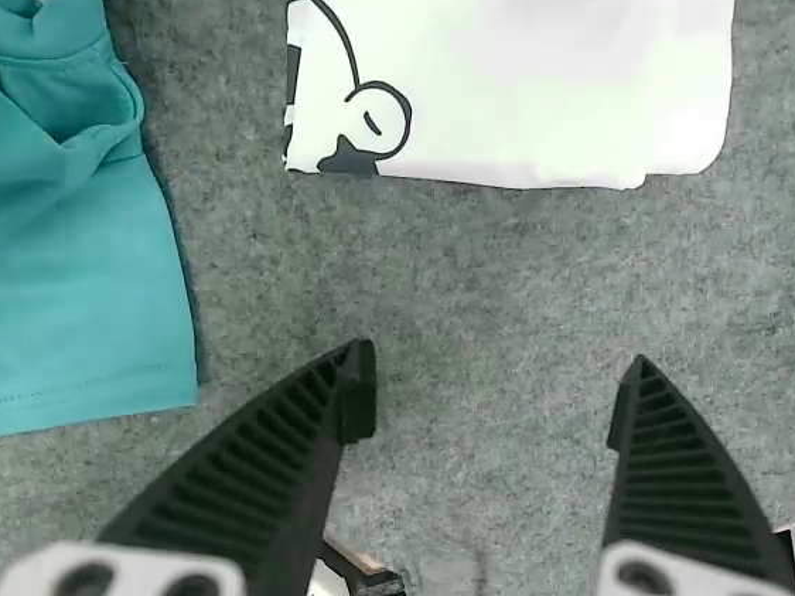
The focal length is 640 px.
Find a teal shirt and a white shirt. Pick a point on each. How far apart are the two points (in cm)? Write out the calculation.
Teal shirt: pixel (50, 242), depth ≈ 24.3 cm
White shirt: pixel (546, 46), depth ≈ 22.7 cm
Gap across the image ≈ 19.8 cm
Depth gap = 24.3 − 22.7 = 1.6 cm
Straight-line distance = √(gap across the image² + depth gap²) = √(19.8² + 1.6²) = 19.9 cm
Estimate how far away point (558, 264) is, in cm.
26.5
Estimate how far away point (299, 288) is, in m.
0.256
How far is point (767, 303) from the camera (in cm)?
27.7
